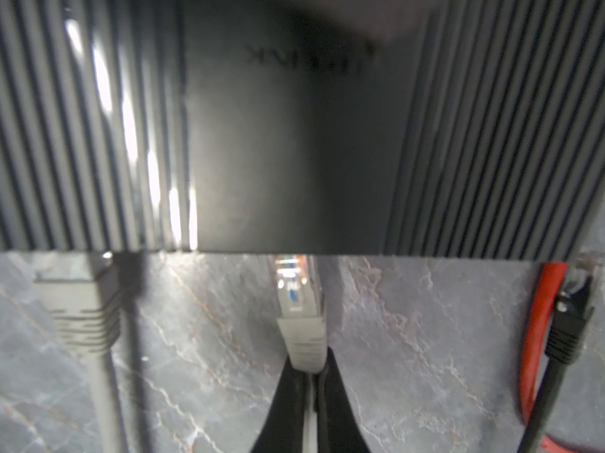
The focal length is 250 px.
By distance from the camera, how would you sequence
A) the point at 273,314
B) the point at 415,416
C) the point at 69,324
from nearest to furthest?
the point at 69,324 < the point at 273,314 < the point at 415,416

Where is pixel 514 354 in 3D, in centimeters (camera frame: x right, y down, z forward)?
(9.4, 5.3, 11.3)

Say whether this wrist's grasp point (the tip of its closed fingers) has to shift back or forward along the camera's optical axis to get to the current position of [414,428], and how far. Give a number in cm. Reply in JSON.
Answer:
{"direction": "forward", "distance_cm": 2.6}

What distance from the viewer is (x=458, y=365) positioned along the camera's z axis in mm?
111

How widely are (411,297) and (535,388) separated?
8.8cm

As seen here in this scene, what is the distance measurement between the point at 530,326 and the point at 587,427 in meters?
0.100

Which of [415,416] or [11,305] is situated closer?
[11,305]

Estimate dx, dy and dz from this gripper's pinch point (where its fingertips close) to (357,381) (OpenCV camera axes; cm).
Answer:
(2.2, 1.2, 1.0)

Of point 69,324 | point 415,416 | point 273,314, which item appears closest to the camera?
point 69,324

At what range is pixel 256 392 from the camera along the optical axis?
0.333ft

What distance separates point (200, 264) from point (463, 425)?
5.65 inches

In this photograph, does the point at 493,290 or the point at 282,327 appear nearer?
the point at 282,327

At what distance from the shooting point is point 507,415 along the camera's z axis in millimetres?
128

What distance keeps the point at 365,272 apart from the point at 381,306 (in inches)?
0.62

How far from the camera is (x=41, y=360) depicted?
0.281ft

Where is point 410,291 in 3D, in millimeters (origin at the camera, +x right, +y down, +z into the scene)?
(40, 22, 94)

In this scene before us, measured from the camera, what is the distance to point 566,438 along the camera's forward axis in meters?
0.142

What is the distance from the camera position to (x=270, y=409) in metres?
0.068

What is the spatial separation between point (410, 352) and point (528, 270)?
5.4cm

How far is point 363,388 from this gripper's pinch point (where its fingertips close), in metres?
0.032

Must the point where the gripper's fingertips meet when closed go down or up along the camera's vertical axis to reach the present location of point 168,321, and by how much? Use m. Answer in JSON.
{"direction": "up", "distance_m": 0.018}

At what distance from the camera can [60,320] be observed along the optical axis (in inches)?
2.61

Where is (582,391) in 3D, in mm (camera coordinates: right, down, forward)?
(142, 78, 129)

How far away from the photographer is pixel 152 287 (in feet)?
0.266

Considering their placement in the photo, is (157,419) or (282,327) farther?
(157,419)

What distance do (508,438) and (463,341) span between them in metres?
0.078

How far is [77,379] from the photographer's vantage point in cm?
9.0
